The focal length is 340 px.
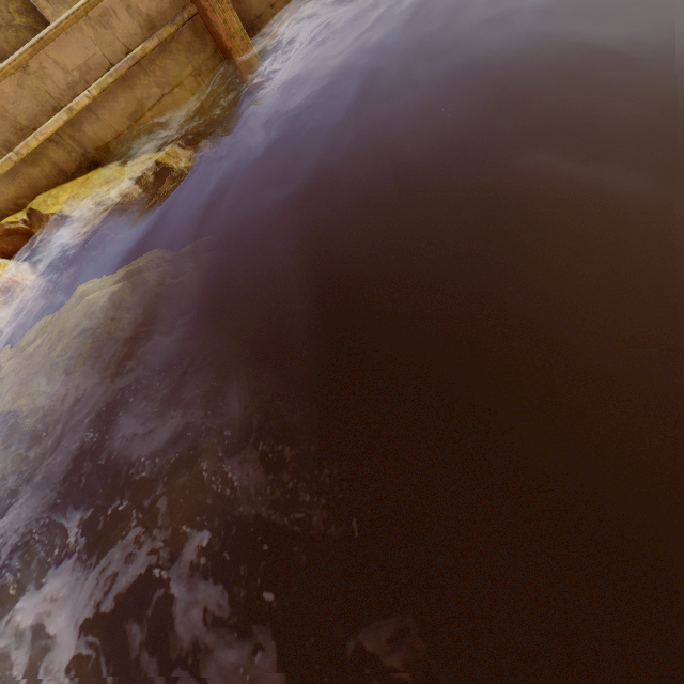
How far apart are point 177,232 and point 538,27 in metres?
5.42

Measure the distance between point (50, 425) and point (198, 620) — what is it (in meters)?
2.40

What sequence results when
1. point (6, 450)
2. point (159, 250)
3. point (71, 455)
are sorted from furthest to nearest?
point (159, 250)
point (6, 450)
point (71, 455)

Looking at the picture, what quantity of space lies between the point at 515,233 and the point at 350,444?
195 cm

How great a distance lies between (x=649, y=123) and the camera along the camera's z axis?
100 inches

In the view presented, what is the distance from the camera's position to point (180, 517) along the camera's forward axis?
197 centimetres

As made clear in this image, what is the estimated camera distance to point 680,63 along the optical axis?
2730mm

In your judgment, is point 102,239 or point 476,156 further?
point 102,239

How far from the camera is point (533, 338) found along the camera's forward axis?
2.07 meters

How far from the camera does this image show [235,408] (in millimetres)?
2799

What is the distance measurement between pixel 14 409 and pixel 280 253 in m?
3.04

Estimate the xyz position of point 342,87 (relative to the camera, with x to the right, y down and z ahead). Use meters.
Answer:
(0.01, -4.21, 5.64)

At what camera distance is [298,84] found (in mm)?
6594

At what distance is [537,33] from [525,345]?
4.15 metres

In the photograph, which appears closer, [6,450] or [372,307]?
[372,307]

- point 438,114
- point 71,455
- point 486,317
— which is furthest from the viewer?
point 438,114

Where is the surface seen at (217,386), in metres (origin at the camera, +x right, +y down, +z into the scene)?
(-1.12, 0.40, 3.07)

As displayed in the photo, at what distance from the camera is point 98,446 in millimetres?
2984

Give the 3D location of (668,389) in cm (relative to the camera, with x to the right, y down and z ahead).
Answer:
(158, 23, 166)

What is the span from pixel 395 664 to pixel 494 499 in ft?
2.84

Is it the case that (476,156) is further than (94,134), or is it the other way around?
(94,134)

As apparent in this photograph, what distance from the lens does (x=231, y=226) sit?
15.4ft

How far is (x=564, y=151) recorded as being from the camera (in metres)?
2.77
